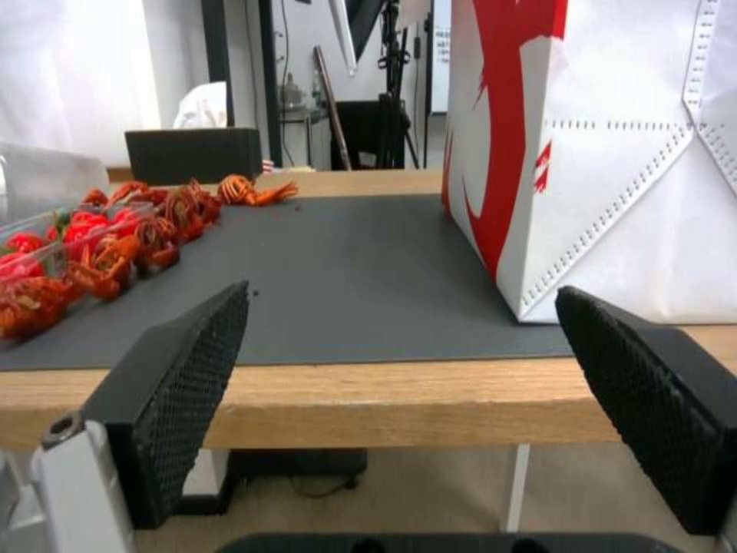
Compared with the takeout bag seen at 614,153, point 343,220 is farther from the lens by two hundred fifty-nine millimetres.
The distance from the camera to point 309,24 comes out to two thousand six hundred sixty-three millimetres.
Point 626,60 is at a depth of two hundred three millimetres.
Checking point 346,119 against point 594,186, the one with less depth is point 594,186.
The distance from the camera to point 261,114 comes out to one thousand three hundred seventeen millimetres.
From the lens, point 689,427 is about seventy-two millimetres away.
Taking depth into account, point 594,186 and point 309,24 are two thousand eight hundred forty-four millimetres apart.
